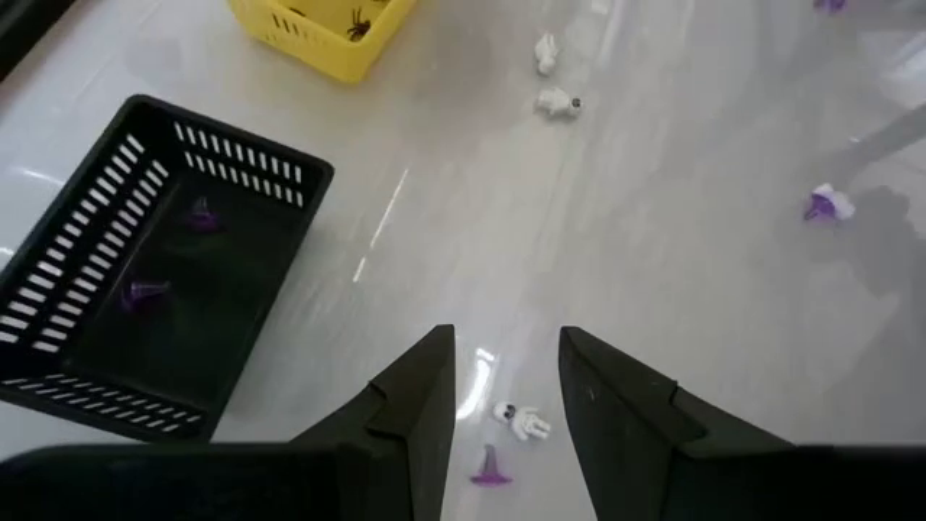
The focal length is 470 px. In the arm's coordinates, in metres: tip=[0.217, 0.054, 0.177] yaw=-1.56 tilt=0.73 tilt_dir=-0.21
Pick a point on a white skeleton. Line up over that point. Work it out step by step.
White skeleton: pixel (523, 418)
Where the gripper would land: (426, 405)
Gap right in the picture ≈ 0.058 m
Gap up in the picture ≈ -0.008 m
Picture right, in the arm's axes = (cos(yaw), sin(yaw)) = (cos(-1.56), sin(-1.56)) = (0.011, -1.000)
Picture up, in the arm's axes = (-sin(yaw), cos(yaw)) = (1.000, 0.011)
Move = gap right × picture right + gap up × picture up = 0.058 × (0.011, -1.000) + (-0.008) × (1.000, 0.011) = (-0.007, -0.058) m
New position = tip + move = (0.217, 0.054) + (-0.007, -0.058) = (0.210, -0.004) m
Distance to move = √((-0.007)² + (-0.058)²) = 0.058 m
Lined up already (within 0.02 m)? 0.058 ≥ 0.02, so no
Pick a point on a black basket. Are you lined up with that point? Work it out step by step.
Black basket: pixel (123, 369)
Where the gripper would land: (426, 405)
Gap right in the picture ≈ -0.162 m
Gap up in the picture ≈ 0.016 m
Picture right, in the arm's axes = (cos(yaw), sin(yaw)) = (cos(-1.56), sin(-1.56)) = (0.011, -1.000)
Picture up, in the arm's axes = (-sin(yaw), cos(yaw)) = (1.000, 0.011)
Move = gap right × picture right + gap up × picture up = -0.162 × (0.011, -1.000) + 0.016 × (1.000, 0.011) = (0.014, 0.162) m
New position = tip + move = (0.217, 0.054) + (0.014, 0.162) = (0.231, 0.216) m
Distance to move = √(0.014² + 0.162²) = 0.163 m
Lined up (within 0.02 m)? 0.163 ≥ 0.02, so no
